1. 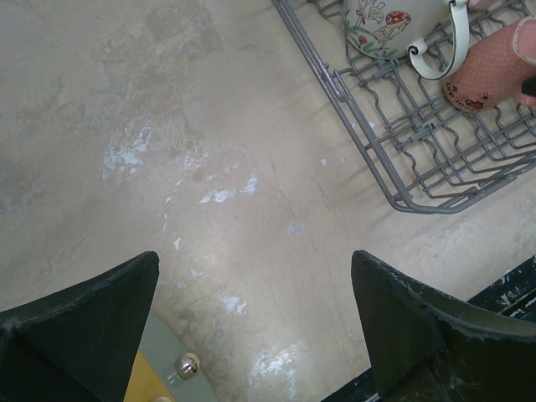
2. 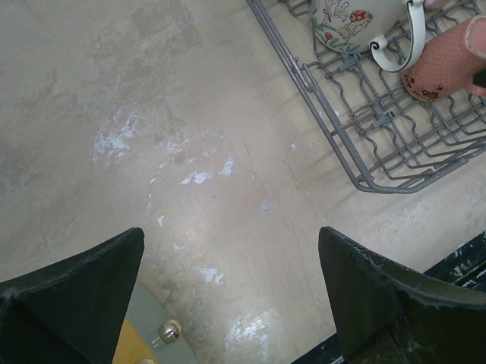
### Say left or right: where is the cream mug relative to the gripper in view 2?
right

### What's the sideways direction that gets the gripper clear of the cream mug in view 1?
left

